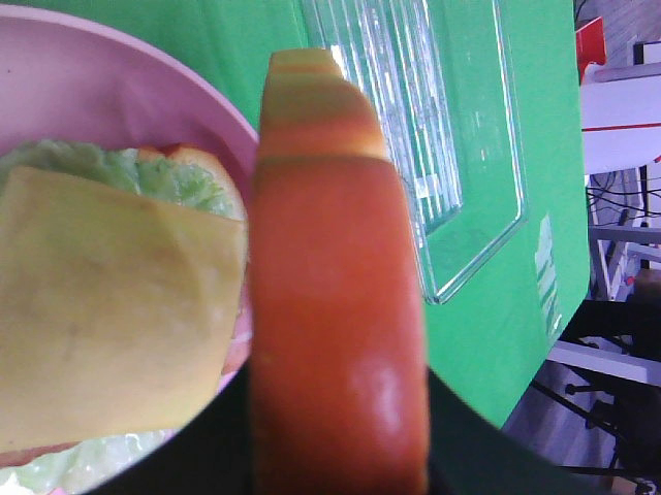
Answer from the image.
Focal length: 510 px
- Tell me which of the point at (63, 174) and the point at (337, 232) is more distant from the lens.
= point at (63, 174)
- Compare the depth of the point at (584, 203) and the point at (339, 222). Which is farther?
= point at (584, 203)
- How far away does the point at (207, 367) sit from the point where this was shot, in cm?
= 19.9
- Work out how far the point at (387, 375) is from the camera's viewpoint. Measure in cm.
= 5.9
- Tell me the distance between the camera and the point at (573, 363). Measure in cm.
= 171.6
